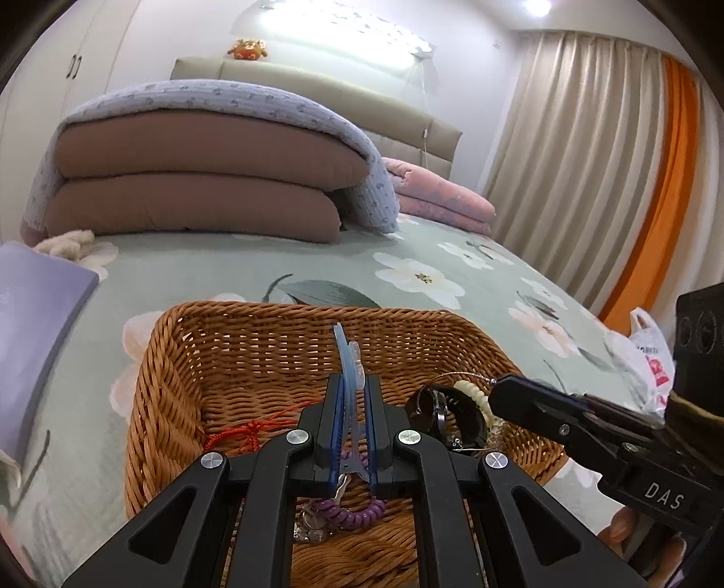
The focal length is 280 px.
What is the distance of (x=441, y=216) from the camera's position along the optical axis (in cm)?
122.7

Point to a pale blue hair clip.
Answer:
(346, 362)

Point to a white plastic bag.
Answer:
(652, 353)

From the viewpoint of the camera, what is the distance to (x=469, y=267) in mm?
716

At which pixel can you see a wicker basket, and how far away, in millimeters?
(190,362), 168 millimeters

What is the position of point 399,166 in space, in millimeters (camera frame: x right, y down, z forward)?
(198, -663, 1163)

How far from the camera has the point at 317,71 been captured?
3.933 feet

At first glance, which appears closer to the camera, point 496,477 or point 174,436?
point 496,477

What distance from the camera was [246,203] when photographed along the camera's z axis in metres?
0.43

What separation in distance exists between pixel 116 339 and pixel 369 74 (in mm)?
1927

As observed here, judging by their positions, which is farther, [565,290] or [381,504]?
[565,290]

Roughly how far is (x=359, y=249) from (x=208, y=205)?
12.17 inches

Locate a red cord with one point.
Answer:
(254, 428)

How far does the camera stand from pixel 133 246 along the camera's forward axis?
330 mm

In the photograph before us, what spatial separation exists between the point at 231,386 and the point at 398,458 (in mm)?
159

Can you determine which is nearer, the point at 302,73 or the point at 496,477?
the point at 496,477

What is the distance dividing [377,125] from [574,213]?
53.07 inches

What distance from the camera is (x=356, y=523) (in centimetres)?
12.1

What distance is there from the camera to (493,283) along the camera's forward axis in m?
0.67

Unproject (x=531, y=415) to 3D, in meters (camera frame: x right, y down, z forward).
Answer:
(0.076, 0.046, 0.097)

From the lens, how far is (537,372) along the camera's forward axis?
35.3cm

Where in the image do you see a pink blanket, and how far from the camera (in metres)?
[439,199], 1.175 metres

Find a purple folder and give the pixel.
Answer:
(32,317)
